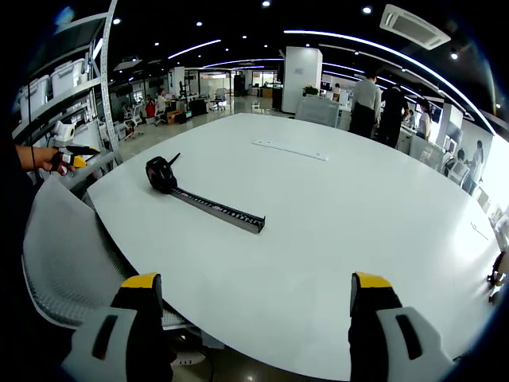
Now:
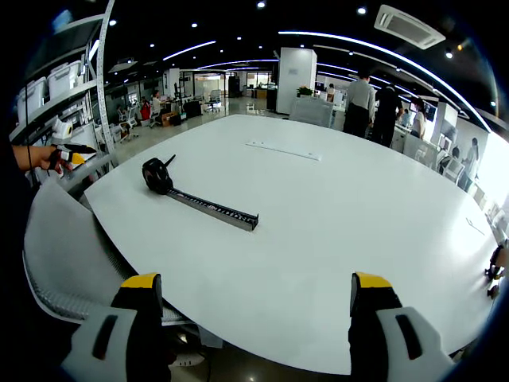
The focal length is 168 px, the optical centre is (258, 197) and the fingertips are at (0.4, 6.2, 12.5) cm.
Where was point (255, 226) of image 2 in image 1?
[261, 228]
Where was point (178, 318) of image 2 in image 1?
[180, 322]
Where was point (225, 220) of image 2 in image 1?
[230, 221]
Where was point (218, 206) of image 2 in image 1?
[223, 207]
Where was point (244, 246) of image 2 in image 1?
[247, 247]
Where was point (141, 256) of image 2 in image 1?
[142, 255]
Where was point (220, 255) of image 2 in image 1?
[224, 258]
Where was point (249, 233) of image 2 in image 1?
[253, 235]
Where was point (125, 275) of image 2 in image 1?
[125, 275]
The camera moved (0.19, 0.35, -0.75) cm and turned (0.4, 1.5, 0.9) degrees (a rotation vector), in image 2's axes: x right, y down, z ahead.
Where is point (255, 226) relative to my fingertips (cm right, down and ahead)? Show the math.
Match in image 1: (261, 228)
Lens distortion: small
Without the rotation = (261, 228) rotated by (-0.4, -1.5, -0.9) degrees = (257, 229)
Shift in y = 229 − 226 = 3 px, too small to triangulate
Depth ≈ 31.2 cm
Right of the camera ≈ -0.6 cm
Down from the camera ≈ 5.6 cm
From the fingertips = (right, down, depth) − fingertips = (-0.6, 5.6, 31.2) − (0.4, 6.2, 12.5) = (-1.0, -0.6, 18.7) cm
Would the fingertips close on that exact spot? no
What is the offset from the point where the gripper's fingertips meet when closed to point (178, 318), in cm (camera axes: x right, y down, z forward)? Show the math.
Match in image 1: (180, 322)
Lens distortion: too large to triangulate
Depth ≈ 16.8 cm
Right of the camera ≈ -11.1 cm
Down from the camera ≈ 16.9 cm
From the fingertips = (right, down, depth) − fingertips = (-11.1, 16.9, 16.8) − (0.4, 6.2, 12.5) = (-11.5, 10.7, 4.3) cm
Would the fingertips close on that exact spot? no
